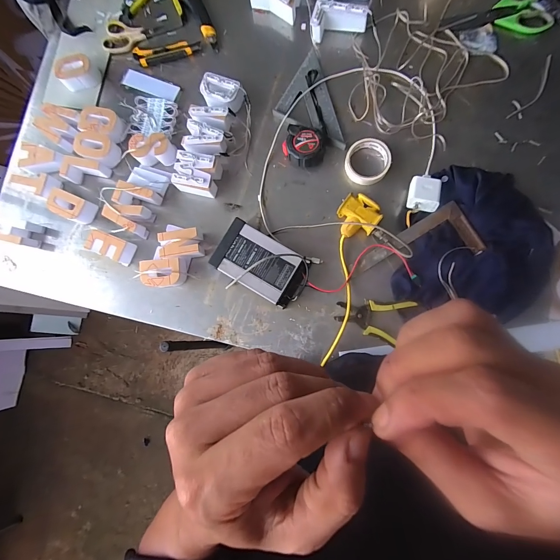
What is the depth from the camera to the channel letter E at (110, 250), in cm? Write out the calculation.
Edge pixels: (86, 236), (133, 257)
Physical span across the line of sight ≈ 10.9 cm
Span in the image = √((133 - 86)² + (257 - 236)²) = 51 px
Focal length ≈ 300 px
Distance from the camera = focal length · physical span / span in the image = 300 · 10.9 / 51 = 64.1 cm
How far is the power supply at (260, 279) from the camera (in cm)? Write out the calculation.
Edge pixels: (220, 241), (301, 290)
Physical span across the line of sight ≈ 19.0 cm
Span in the image = √((301 - 220)² + (290 - 241)²) = 95 px
Distance from the camera = focal length · physical span / span in the image = 300 · 19.0 / 95 = 60.0 cm
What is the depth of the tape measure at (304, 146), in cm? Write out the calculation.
Edge pixels: (282, 147), (325, 147)
Physical span across the line of sight ≈ 9.1 cm
Span in the image = 325 - 282 = 43 px
Distance from the camera = focal length · physical span / span in the image = 300 · 9.1 / 43 = 63.5 cm
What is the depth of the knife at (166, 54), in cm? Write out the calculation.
Edge pixels: (133, 57), (202, 49)
Physical span across the line of sight ≈ 15.8 cm
Span in the image = √((202 - 133)² + (57 - 49)²) = 69 px
Distance from the camera = focal length · physical span / span in the image = 300 · 15.8 / 69 = 68.7 cm
